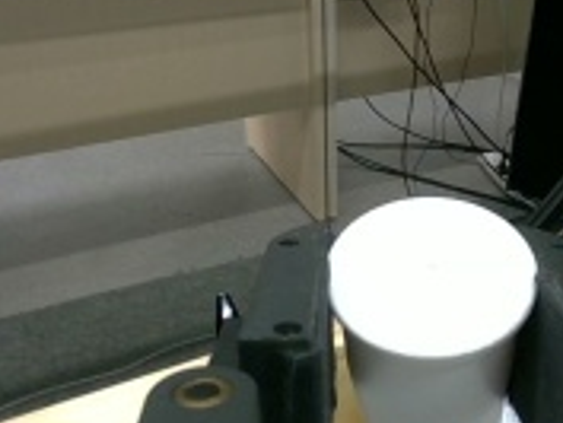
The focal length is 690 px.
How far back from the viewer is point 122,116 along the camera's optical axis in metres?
1.557

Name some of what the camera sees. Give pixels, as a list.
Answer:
- white tube (427, 380)

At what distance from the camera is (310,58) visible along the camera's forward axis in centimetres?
164.3

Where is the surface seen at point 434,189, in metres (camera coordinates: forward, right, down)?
(1.937, 0.438, -0.064)

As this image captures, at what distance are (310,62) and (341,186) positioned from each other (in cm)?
44.4

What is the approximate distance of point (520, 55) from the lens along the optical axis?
71.59 inches

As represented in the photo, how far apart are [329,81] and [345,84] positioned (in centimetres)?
5.6

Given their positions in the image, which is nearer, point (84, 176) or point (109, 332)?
point (109, 332)

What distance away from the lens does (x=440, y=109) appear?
77.80 inches

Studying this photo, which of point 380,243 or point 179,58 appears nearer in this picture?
point 380,243

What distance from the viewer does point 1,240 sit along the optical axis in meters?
1.905

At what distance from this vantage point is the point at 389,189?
194.8 cm

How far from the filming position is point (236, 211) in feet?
6.469

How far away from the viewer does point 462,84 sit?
1.799 m

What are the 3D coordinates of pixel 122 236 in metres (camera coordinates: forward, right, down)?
(1.880, -0.411, 0.068)

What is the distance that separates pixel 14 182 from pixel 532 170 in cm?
153.2

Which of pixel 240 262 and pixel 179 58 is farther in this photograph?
pixel 240 262

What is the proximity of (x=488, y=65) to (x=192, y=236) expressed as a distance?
0.906 m
